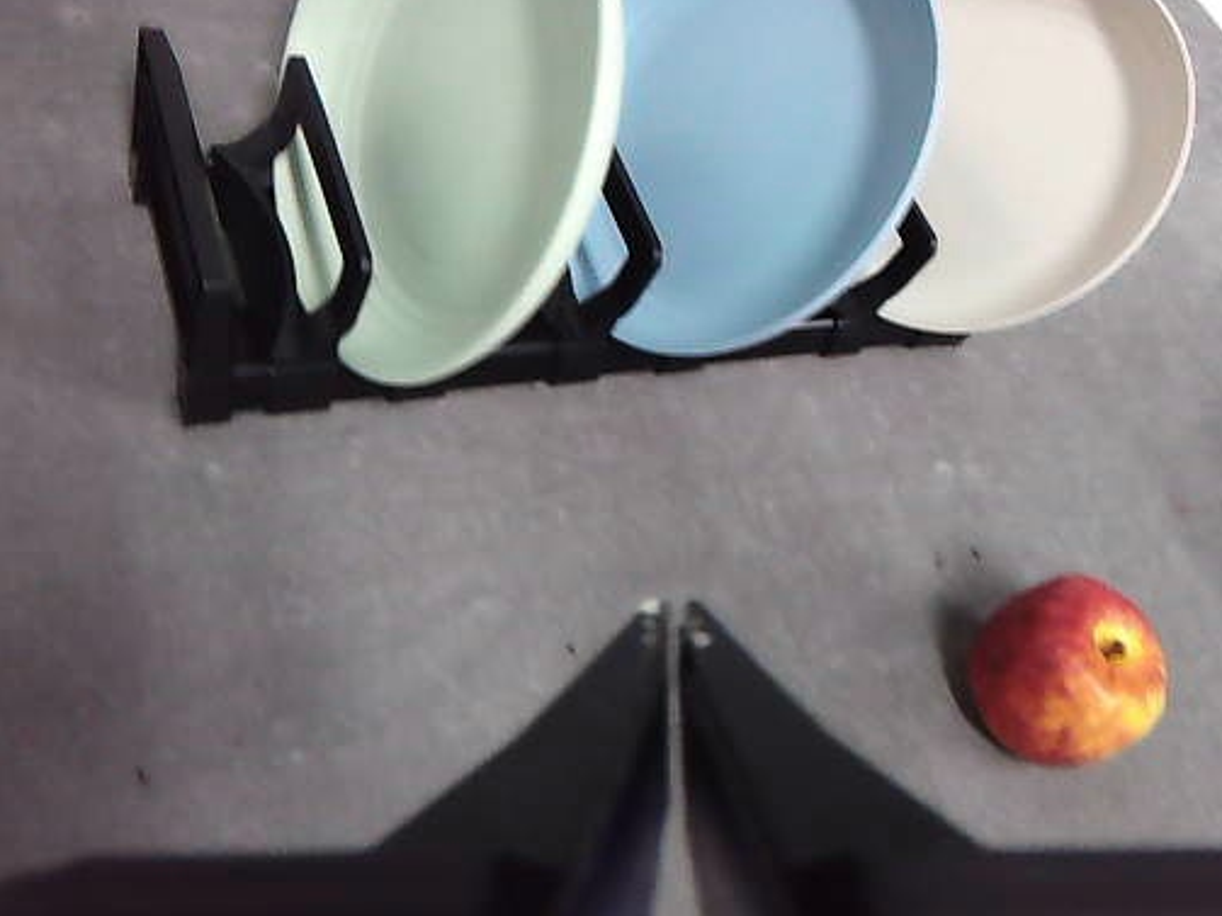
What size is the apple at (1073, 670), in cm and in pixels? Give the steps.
Real span: about 8.0 cm
Endpoints: (973, 715), (1155, 634)
Span in pixels = sqrt((1155 - 973)^2 + (715 - 634)^2) = 199 px
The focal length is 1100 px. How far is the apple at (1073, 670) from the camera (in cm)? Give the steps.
Depth = focal length * real span / span in pixels = 1100 * 8.0 / 199 = 44.2 cm
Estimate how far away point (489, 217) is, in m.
0.39
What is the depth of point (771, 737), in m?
0.10
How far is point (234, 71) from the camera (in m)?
0.51
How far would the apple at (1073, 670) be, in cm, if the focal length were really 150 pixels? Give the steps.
Depth = focal length * real span / span in pixels = 150 * 8.0 / 199 = 6.0 cm
